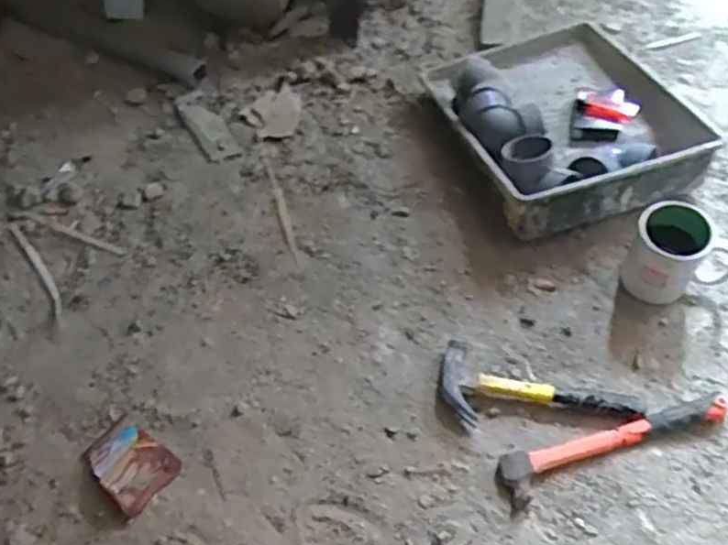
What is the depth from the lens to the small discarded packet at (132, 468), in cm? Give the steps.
Edge pixels: (99, 436), (157, 494)
Real span parallel to the image plane ~ 9.0 cm
Span in the image = sqrt((157 - 99)**2 + (494 - 436)**2) = 82 px
Focal length ~ 730 px
Distance = focal length * real span / span in the image = 730 * 9.0 / 82 = 80.1 cm
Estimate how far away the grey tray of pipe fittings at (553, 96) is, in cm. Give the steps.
Edge pixels: (421, 77), (722, 145)
Real span parallel to the image plane ~ 42.5 cm
Span in the image = sqrt((722 - 421)**2 + (145 - 77)**2) = 309 px
Distance = focal length * real span / span in the image = 730 * 42.5 / 309 = 100.4 cm
